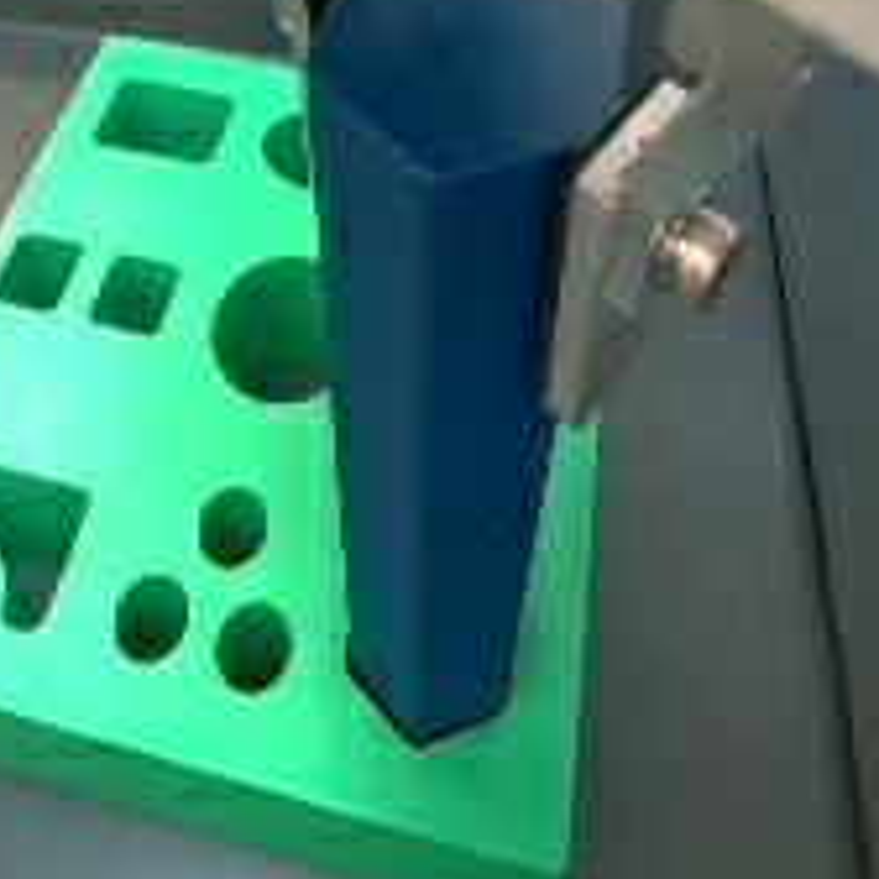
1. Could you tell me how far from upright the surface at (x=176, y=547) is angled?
~89°
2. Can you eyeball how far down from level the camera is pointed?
~54°
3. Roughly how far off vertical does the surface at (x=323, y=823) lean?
~0°
